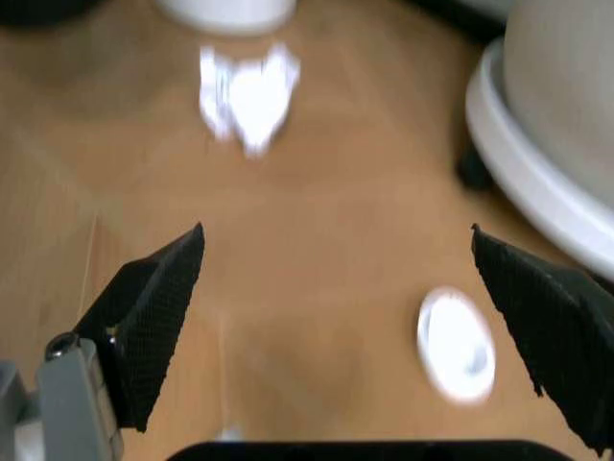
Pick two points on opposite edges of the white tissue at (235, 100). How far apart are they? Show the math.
Actual size ≈ 13.5 cm
Edge pixels: (200, 100), (289, 100)
Apparent size = 289 − 200 = 89 px
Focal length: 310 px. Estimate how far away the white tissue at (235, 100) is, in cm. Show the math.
Distance from the camera = focal length × actual size / apparent size = 310 × 13.5 / 89 = 47.0 cm
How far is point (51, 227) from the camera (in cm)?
35.8
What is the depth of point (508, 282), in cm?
10.0
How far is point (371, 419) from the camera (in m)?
0.32
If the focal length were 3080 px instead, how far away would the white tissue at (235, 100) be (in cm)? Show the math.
Distance from the camera = focal length × actual size / apparent size = 3080 × 13.5 / 89 = 467.2 cm
